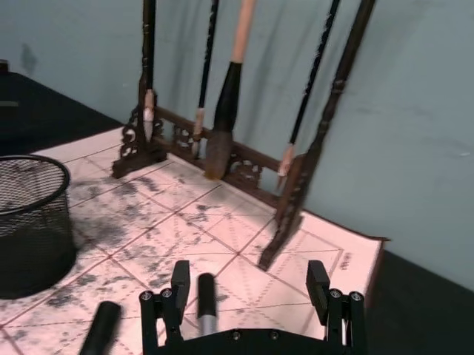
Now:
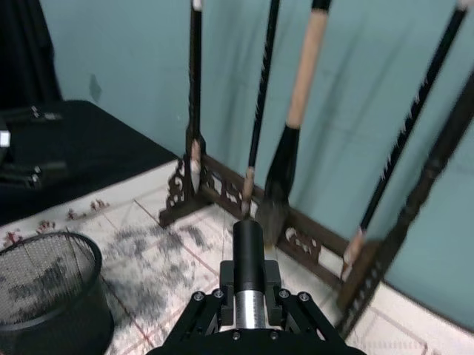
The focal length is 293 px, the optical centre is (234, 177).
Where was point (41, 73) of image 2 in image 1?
out of view
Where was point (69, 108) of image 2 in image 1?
[0, 76]
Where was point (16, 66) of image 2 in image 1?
out of view
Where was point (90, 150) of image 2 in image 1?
[32, 114]
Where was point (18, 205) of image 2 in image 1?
out of view
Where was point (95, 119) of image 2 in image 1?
[33, 87]
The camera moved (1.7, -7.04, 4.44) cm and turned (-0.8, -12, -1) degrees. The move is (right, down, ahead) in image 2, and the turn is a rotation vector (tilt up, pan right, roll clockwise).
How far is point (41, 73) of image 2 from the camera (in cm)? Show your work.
Same point in image 1: out of view, so can't triangulate
Depth by eye ≈ 80.0 cm
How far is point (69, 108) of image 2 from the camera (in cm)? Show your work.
Same point in image 1: (0, 76)
Lens distortion: small
With the camera's turn undone = (0, 76) rotated by (0.8, 12, 1) degrees = (88, 81)
Disparity in y = 81 − 108 = -27 px
Pixels from centre = 81 − 177 = -96 px
Depth = (focal length × move down − pixels from centre × move ahead) / disparity = (293 × (-7.04) − (-96) × 4.44) / (-27) = (-2062.72 − (-426.24)) / (-27) = -1636.48 / (-27) = 60.6 cm
